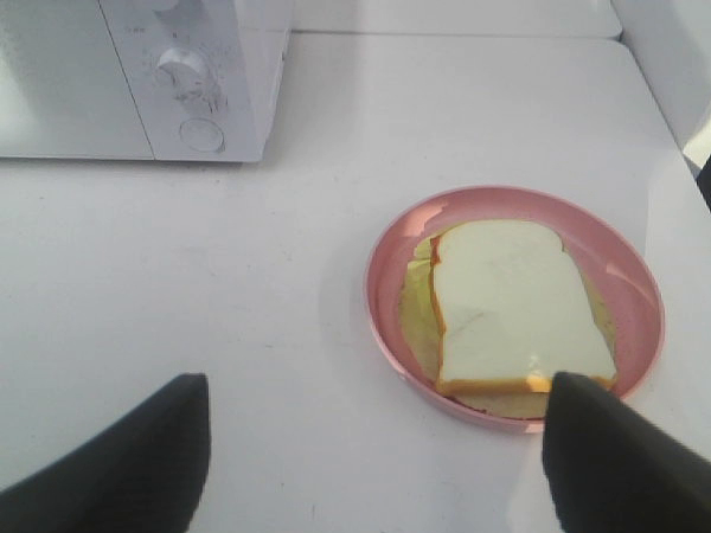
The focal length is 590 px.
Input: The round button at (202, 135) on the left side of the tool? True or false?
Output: True.
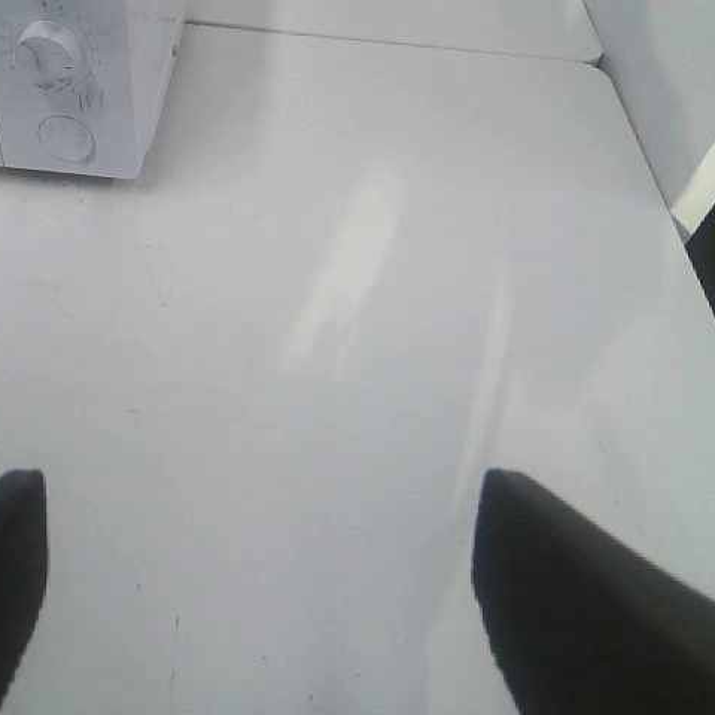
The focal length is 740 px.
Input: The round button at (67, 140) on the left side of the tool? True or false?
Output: True.
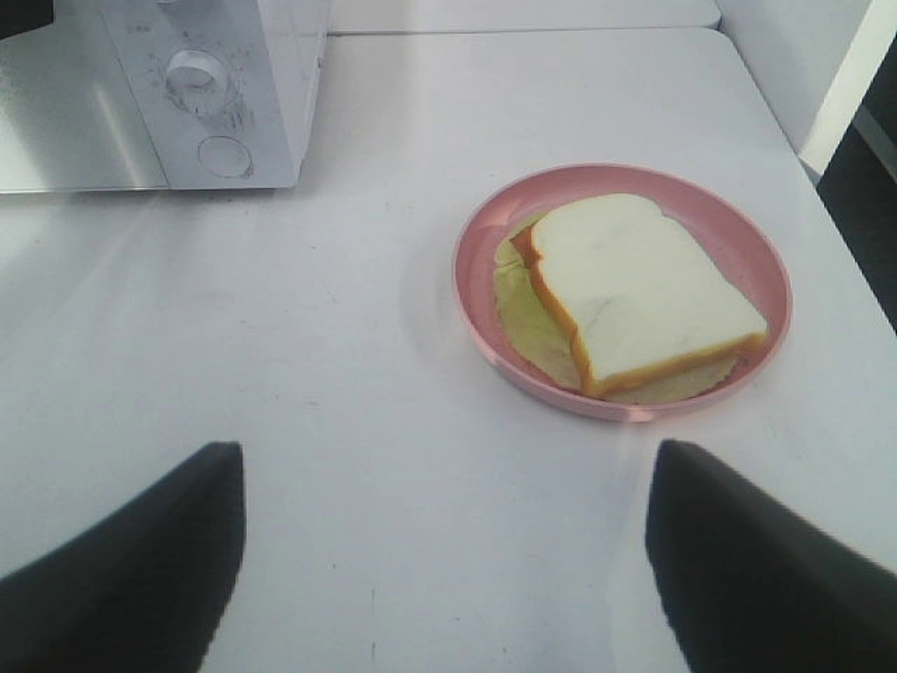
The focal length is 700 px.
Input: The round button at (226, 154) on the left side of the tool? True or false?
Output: True.
